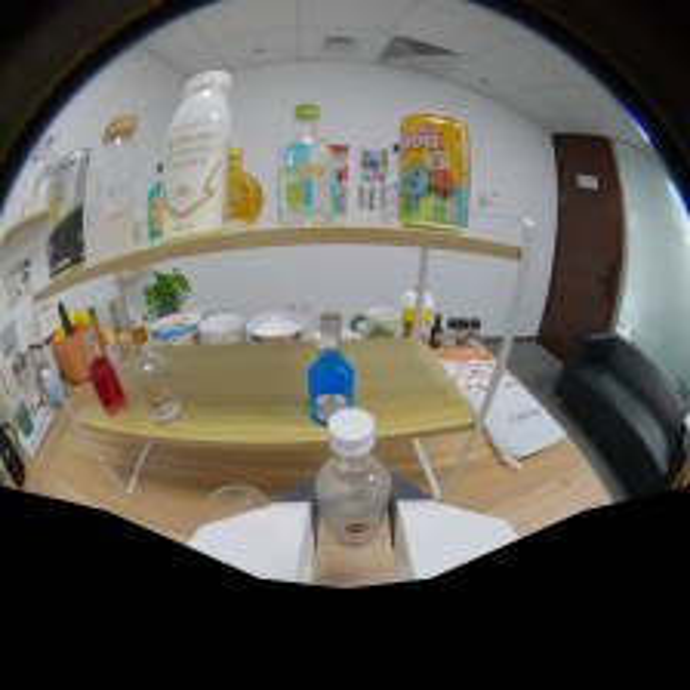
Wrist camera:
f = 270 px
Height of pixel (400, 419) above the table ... 6.3 inches
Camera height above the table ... 13.2 inches
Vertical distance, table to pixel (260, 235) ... 12.8 inches
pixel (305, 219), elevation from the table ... 13.1 inches
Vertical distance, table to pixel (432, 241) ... 12.7 inches
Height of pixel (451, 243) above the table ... 12.7 inches
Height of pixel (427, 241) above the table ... 12.7 inches
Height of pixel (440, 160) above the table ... 15.0 inches
